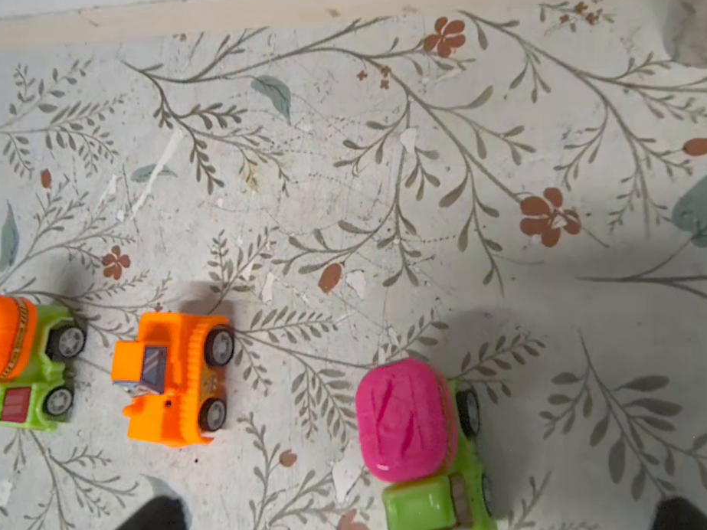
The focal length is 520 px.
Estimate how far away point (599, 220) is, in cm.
16.4
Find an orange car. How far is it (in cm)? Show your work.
Pixel: (171, 374)
Opposite edges: (112, 372), (225, 385)
Size in pixels = √((225 - 112)² + (385 - 372)²) = 114 px
True size ≈ 3.7 cm
Distance from the camera = focal length · true size / size in pixels = 520 · 3.7 / 114 = 16.9 cm
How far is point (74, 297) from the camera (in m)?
0.23
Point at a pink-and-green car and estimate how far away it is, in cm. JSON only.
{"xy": [417, 443], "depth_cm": 13.5}
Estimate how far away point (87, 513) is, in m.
0.20
